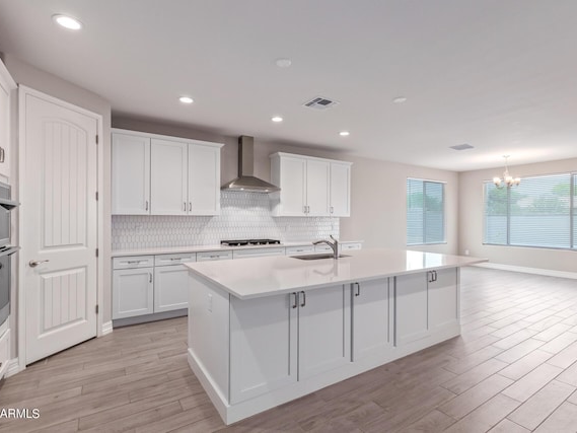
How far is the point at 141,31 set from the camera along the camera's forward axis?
2.29 meters

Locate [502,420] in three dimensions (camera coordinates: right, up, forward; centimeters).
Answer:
(138, -131, 200)

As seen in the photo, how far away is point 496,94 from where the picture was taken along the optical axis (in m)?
3.33

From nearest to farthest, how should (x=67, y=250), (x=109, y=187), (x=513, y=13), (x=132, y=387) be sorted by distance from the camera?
(x=513, y=13) → (x=132, y=387) → (x=67, y=250) → (x=109, y=187)

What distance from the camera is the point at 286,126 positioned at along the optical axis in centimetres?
462

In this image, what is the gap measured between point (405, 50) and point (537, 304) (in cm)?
448

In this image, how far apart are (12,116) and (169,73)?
133 centimetres

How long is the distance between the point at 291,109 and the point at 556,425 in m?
3.65

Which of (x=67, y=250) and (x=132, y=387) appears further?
(x=67, y=250)

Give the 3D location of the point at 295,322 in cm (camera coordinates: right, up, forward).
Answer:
(5, -76, 225)

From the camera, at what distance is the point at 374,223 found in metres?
7.16

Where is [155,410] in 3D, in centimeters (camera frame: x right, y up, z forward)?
(-90, -132, 215)

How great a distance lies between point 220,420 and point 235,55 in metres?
2.71

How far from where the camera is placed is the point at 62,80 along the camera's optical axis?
3.08 m

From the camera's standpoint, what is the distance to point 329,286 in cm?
219

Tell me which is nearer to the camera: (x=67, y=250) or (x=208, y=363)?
(x=208, y=363)

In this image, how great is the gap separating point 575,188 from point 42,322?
9429 millimetres

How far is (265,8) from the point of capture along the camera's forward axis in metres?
2.02

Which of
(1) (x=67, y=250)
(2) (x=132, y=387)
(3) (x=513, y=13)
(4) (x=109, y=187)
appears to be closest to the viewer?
(3) (x=513, y=13)

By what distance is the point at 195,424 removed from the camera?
1.99m

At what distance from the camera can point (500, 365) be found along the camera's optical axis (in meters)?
2.75

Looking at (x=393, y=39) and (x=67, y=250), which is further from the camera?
(x=67, y=250)

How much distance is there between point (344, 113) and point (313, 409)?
3269 mm
